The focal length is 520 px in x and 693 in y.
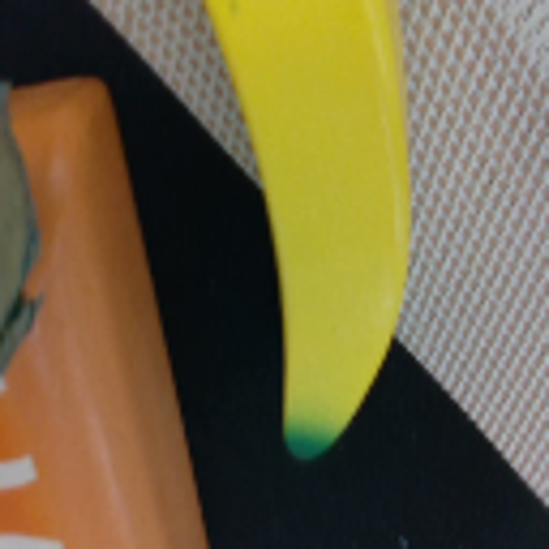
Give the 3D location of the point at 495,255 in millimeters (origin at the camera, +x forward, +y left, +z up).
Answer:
(95, -40, 3)

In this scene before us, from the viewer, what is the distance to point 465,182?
0.089 meters

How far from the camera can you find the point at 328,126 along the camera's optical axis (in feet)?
0.235

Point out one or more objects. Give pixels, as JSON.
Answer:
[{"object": "yellow banana", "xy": [323, 216]}, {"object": "bread loaf", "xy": [109, 323]}]

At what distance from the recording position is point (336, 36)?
0.219 ft

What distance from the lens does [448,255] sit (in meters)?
0.094

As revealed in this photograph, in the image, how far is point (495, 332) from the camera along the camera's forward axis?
10.2 centimetres

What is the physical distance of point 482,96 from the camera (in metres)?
0.083

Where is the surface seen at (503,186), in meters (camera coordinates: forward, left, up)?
(0.089, -0.039, 0.012)

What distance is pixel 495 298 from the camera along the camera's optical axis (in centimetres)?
9.9

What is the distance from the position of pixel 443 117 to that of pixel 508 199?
0.056ft

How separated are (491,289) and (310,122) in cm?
4.7

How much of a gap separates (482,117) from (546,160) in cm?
1.3

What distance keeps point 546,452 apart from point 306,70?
0.289 ft

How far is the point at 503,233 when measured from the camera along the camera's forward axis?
3.65 inches
